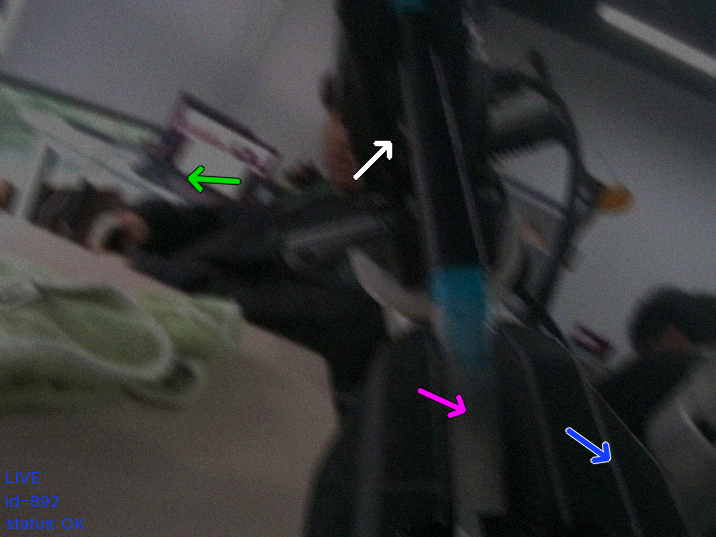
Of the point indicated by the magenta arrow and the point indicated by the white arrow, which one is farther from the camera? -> point indicated by the white arrow
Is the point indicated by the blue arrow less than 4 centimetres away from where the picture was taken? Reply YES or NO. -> NO
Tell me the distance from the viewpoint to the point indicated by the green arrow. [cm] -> 150.5
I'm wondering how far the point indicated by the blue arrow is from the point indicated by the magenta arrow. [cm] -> 2.2
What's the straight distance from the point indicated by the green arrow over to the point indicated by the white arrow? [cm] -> 141.8
